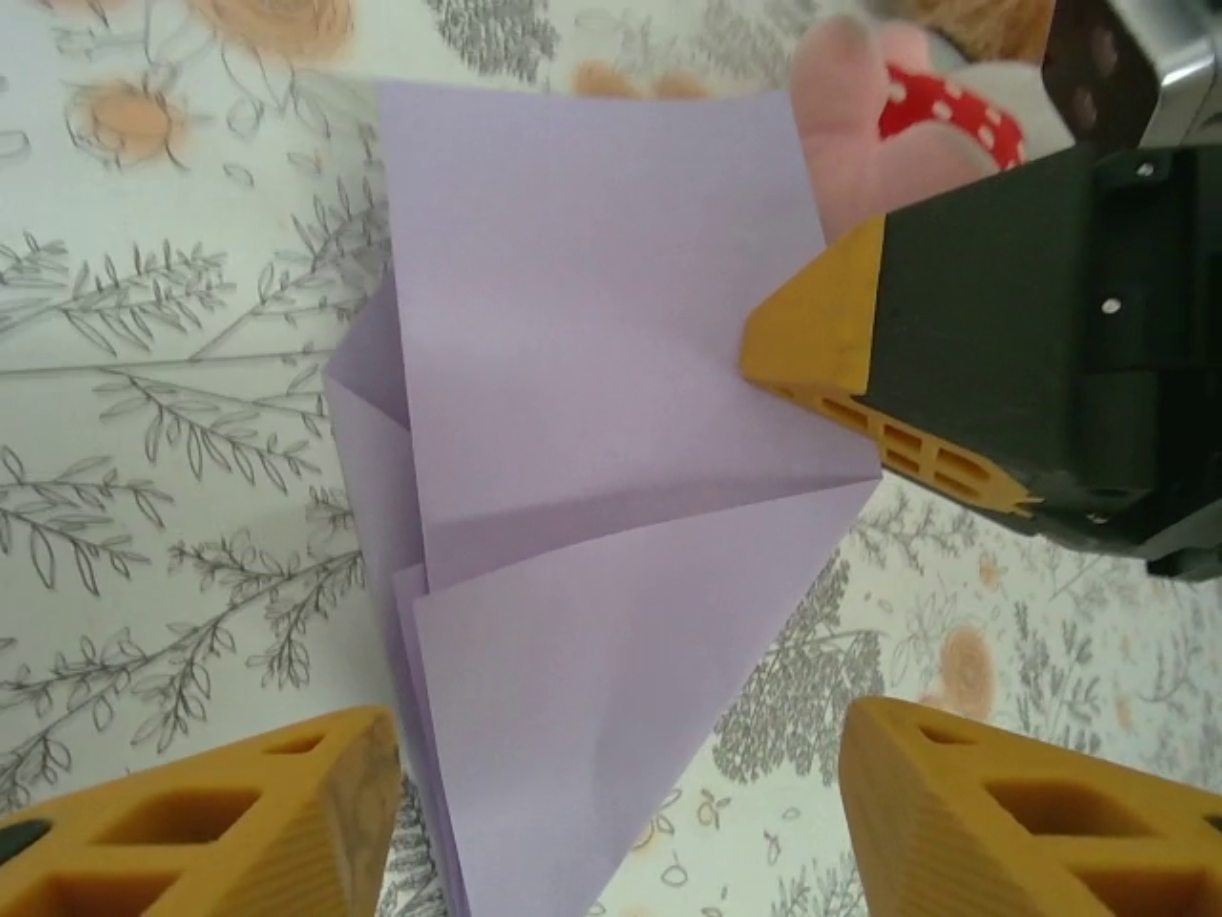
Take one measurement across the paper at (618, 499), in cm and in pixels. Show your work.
True span ≈ 15.2 cm
Edges: (524, 96), (681, 769)
Span in the image = √((681 - 524)² + (769 - 96)²) = 691 px
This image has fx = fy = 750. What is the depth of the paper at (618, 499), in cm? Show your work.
Depth = focal length · true span / span in the image = 750 · 15.2 / 691 = 16.5 cm
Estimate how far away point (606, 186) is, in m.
0.17
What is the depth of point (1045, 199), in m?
0.13
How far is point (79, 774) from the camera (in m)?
0.12
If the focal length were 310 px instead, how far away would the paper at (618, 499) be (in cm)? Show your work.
Depth = focal length · true span / span in the image = 310 · 15.2 / 691 = 6.8 cm
